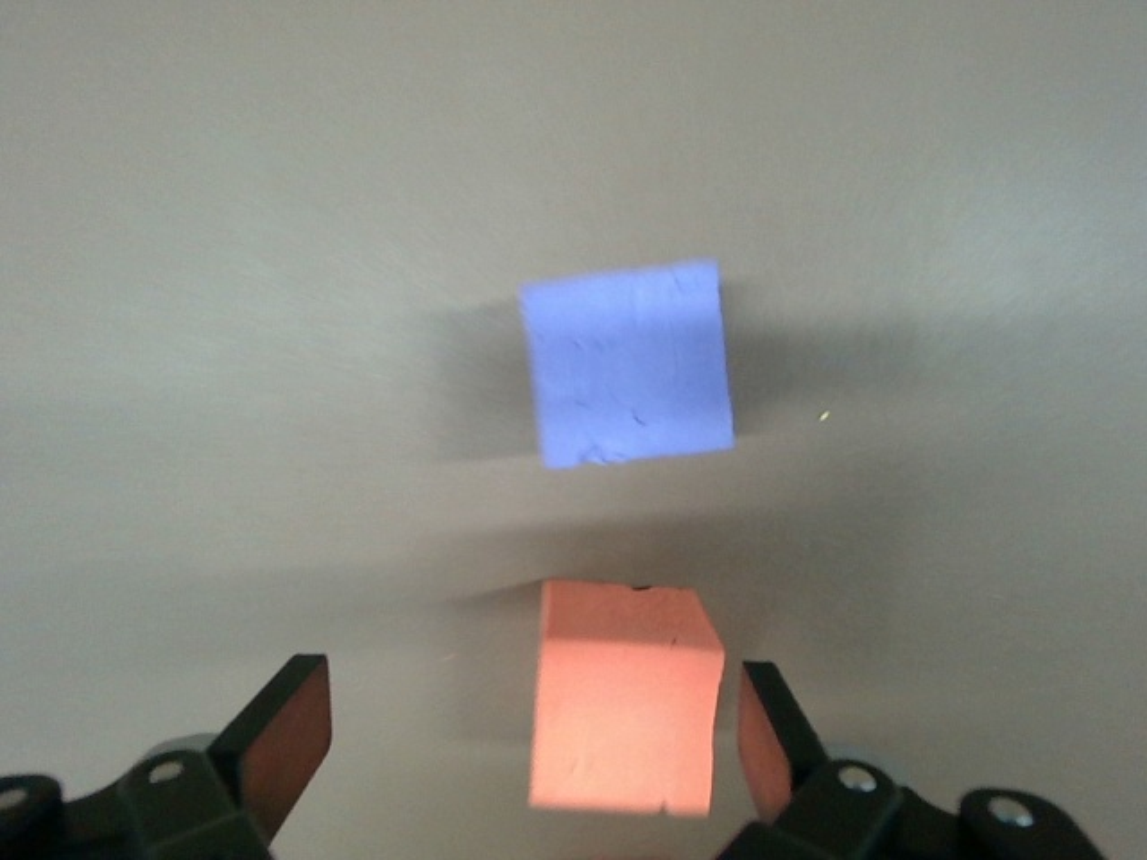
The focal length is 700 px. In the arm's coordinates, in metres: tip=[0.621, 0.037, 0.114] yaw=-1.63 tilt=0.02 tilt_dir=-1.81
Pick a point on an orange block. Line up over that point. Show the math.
Orange block: at (631, 662)
Where the gripper would land: (549, 560)
Error right in the picture ≈ 0.029 m
Error up in the picture ≈ -0.020 m
Picture right, in the arm's axes = (cos(yaw), sin(yaw)) = (cos(-1.63), sin(-1.63)) = (-0.059, -0.998)
Picture up, in the arm's axes = (-sin(yaw), cos(yaw)) = (0.998, -0.059)
Move = error right × picture right + error up × picture up = 0.029 × (-0.059, -0.998) + (-0.020) × (0.998, -0.059) = (-0.022, -0.028) m
New position = tip + move = (0.621, 0.037) + (-0.022, -0.028) = (0.599, 0.009) m
Distance to move = √((-0.022)² + (-0.028)²) = 0.036 m
Already lined up (within 0.02 m)? 0.036 ≥ 0.02, so no
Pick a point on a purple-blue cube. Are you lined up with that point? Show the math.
Purple-blue cube: at (628, 344)
Where the gripper would land: (549, 560)
Error right in the picture ≈ 0.029 m
Error up in the picture ≈ 0.086 m
Picture right, in the arm's axes = (cos(yaw), sin(yaw)) = (cos(-1.63), sin(-1.63)) = (-0.059, -0.998)
Picture up, in the arm's axes = (-sin(yaw), cos(yaw)) = (0.998, -0.059)
Move = error right × picture right + error up × picture up = 0.029 × (-0.059, -0.998) + 0.086 × (0.998, -0.059) = (0.084, -0.034) m
New position = tip + move = (0.621, 0.037) + (0.084, -0.034) = (0.705, 0.003) m
Distance to move = √(0.084² + (-0.034)²) = 0.091 m
Lined up (within 0.02 m)? 0.091 ≥ 0.02, so no
